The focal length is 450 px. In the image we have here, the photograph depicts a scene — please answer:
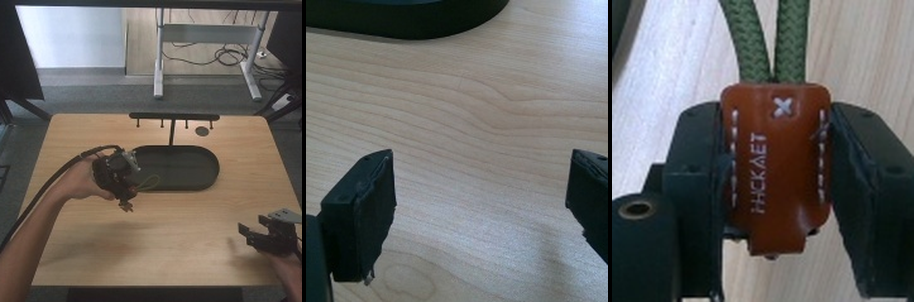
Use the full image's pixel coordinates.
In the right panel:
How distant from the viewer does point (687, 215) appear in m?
0.080

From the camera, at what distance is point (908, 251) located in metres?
0.081

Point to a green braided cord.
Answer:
(737, 3)

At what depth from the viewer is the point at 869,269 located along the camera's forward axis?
0.271ft

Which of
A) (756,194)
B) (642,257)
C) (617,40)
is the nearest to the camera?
(642,257)

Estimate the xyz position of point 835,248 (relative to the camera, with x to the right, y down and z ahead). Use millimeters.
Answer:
(37, 51, 235)

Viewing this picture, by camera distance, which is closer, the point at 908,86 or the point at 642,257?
the point at 642,257

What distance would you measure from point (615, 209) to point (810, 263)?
0.173 m

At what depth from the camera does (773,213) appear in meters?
0.099

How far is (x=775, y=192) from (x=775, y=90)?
0.022 metres

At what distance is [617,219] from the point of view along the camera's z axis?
7.3 cm

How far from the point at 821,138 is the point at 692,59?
15.3 centimetres

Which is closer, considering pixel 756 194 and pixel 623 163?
pixel 756 194

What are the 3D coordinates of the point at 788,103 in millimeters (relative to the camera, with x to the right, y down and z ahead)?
(5, -10, 97)

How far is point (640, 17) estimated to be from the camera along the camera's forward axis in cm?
23.7

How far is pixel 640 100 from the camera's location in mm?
234

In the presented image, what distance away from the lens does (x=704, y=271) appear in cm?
8.2
